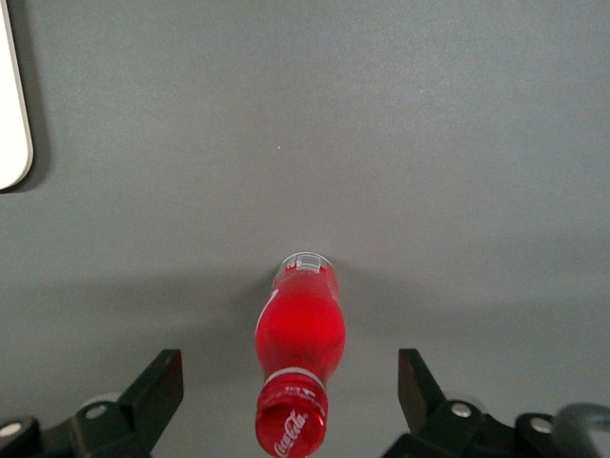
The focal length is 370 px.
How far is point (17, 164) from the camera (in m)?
0.296
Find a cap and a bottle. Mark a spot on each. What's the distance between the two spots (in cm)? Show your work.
Cap: pixel (293, 401), depth ≈ 13.2 cm
Bottle: pixel (299, 338), depth ≈ 17.3 cm
Gap in the image plane ≈ 1.1 cm
Depth gap = 17.3 − 13.2 = 4.1 cm
Distance = √(gap in the image plane² + depth gap²) = √(1.1² + 4.1²) = 4.2 cm
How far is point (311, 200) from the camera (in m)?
0.308
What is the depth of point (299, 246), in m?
0.314
